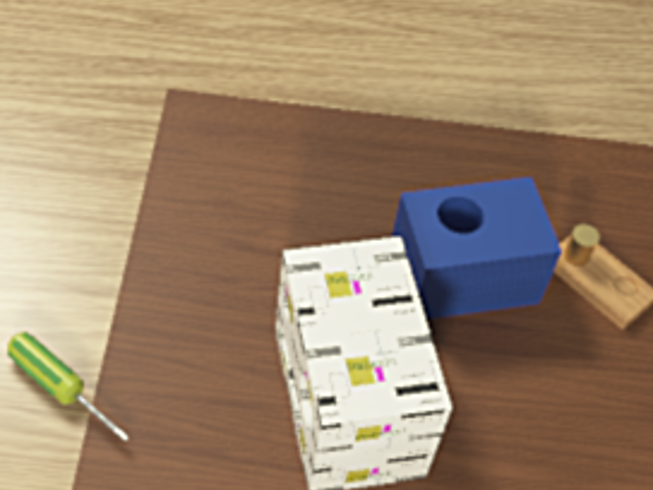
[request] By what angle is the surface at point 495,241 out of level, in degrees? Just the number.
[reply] 0
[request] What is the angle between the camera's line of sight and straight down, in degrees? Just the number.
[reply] 35
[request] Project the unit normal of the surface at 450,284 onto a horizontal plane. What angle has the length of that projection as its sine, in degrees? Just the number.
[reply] 90
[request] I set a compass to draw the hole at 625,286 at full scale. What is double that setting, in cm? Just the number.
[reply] 1.8
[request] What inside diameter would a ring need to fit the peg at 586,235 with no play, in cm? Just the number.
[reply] 1.8
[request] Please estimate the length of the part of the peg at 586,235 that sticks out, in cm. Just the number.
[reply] 2.6
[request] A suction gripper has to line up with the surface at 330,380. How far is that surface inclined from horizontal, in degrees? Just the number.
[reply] 0
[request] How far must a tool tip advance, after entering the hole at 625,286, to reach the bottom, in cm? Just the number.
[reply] 0.4
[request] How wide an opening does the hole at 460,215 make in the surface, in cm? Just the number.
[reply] 3.2
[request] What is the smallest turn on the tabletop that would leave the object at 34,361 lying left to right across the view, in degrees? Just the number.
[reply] 39
